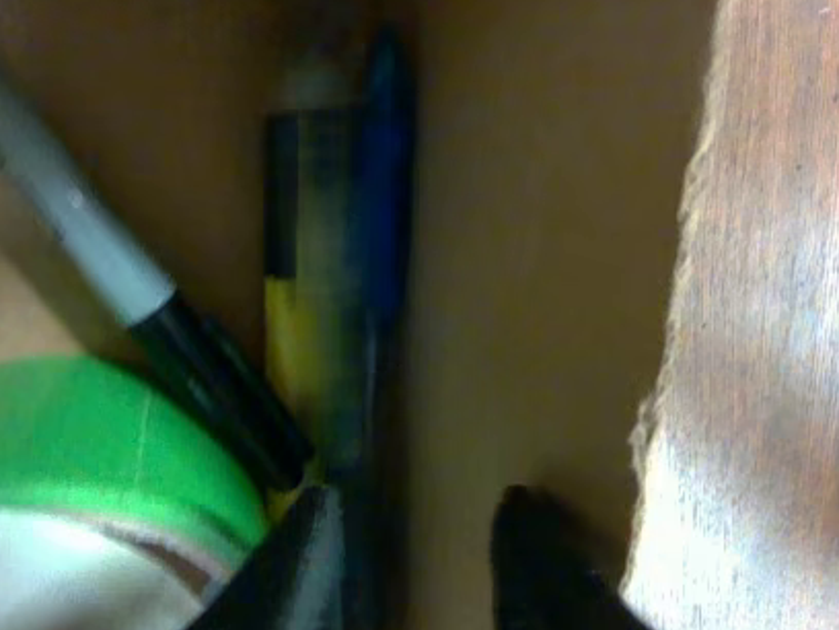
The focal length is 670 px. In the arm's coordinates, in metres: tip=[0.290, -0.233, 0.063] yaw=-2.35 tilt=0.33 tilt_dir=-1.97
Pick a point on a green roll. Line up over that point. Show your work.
Green roll: at (50, 435)
Where the gripper would land: (343, 349)
Error right in the image ≈ -0.055 m
Error up in the image ≈ 0.000 m
Image right, in the arm's axes = (cos(yaw), sin(yaw)) = (cos(-2.35), sin(-2.35)) = (-0.703, -0.711)
Image up, in the arm's axes = (-sin(yaw), cos(yaw)) = (0.711, -0.703)
Move = error right · image right + error up · image up = -0.055 · (-0.703, -0.711) + 0.000 · (0.711, -0.703) = (0.039, 0.039) m
Target = tip + move = (0.290, -0.233) + (0.039, 0.039) = (0.329, -0.194) m
Distance to move = √(0.039² + 0.039²) = 0.055 m
Lined up already (within 0.02 m)? 0.055 ≥ 0.02, so no
